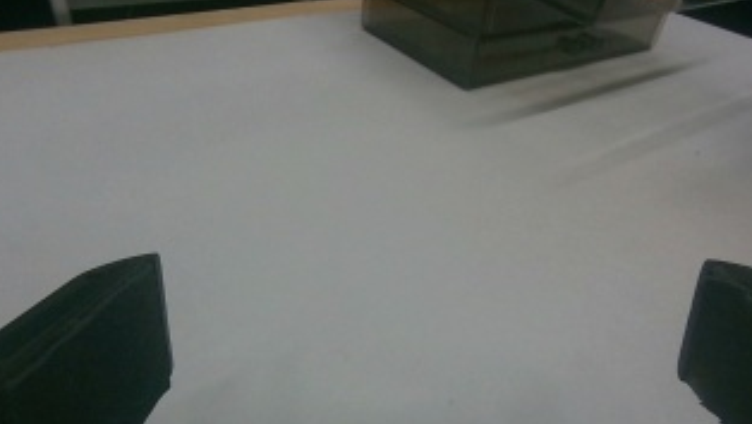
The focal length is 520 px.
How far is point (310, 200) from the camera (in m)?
0.249
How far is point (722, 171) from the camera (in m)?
0.311
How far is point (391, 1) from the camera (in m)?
0.393
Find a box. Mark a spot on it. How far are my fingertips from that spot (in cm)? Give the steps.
Where the fingertips would meet: pixel (420, 291), depth ≈ 11.4 cm
Box: pixel (516, 15), depth ≈ 34.5 cm
Forward = object depth − fingertip depth = 34.5 − 11.4 = 23.1 cm
Right of the fingertips ≈ 8.4 cm
Down from the fingertips ≈ -16.8 cm
Total distance = √(forward² + right² + down²) = √(23.1² + 8.4² + (-16.8)²) = 29.8 cm
